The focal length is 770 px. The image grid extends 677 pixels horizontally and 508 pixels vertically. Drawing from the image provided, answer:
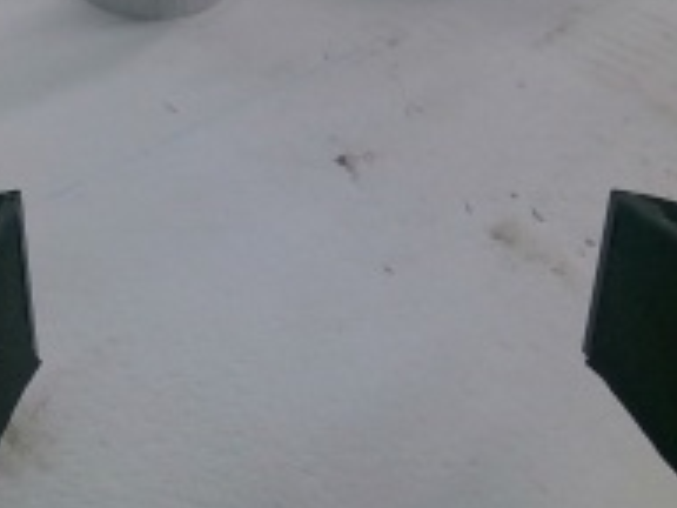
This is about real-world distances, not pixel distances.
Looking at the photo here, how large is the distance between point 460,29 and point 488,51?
0.64 inches

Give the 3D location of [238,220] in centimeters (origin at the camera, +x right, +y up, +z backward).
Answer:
(-2.8, 0.9, -21.2)

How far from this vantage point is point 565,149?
0.26 m

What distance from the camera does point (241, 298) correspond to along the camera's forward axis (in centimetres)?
19.3

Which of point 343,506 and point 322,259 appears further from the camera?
point 322,259

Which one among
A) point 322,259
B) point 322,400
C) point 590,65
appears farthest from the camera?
point 590,65

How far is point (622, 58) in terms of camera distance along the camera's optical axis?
31.4 centimetres

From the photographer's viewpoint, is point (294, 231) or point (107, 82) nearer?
point (294, 231)

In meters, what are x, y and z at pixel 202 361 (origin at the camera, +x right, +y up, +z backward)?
(-0.032, -0.025, -0.178)

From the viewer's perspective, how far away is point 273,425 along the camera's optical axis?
17.0cm

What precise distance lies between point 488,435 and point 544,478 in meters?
0.01

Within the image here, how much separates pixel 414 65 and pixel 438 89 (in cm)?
1.6

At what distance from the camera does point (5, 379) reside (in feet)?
0.30

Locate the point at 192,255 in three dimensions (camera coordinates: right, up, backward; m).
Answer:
(-0.039, 0.000, -0.200)

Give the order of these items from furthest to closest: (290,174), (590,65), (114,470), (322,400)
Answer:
(590,65)
(290,174)
(322,400)
(114,470)

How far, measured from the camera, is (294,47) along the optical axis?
0.910 ft

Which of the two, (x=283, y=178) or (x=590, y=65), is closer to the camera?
(x=283, y=178)

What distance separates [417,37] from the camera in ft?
0.97

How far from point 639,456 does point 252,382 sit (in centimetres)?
8.9

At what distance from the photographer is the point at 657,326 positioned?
9.9cm

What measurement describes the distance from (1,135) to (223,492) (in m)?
0.13

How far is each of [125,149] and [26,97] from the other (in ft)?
0.13

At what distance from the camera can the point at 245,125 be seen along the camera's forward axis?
24.1 cm
